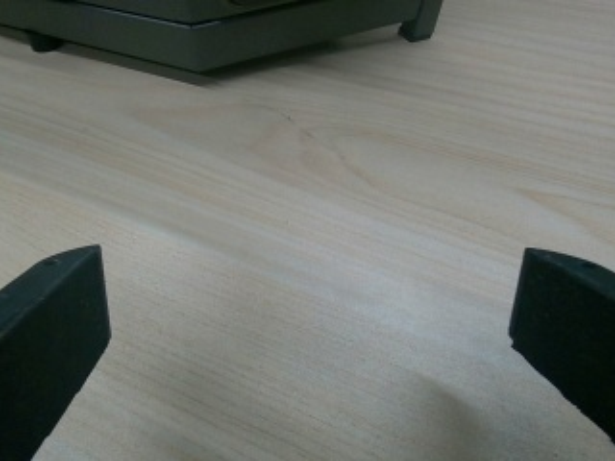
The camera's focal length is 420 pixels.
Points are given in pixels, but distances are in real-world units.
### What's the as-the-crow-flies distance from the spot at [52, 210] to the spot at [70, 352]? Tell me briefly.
roughly 0.089 m

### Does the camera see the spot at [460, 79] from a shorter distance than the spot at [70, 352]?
No.

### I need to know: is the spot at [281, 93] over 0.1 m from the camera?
Yes.

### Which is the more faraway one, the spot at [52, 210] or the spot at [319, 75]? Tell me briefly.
The spot at [319, 75].

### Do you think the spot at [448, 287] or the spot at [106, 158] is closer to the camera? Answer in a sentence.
The closer one is the spot at [448, 287].

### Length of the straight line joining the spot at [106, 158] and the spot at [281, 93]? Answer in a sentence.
The distance is about 0.080 m.

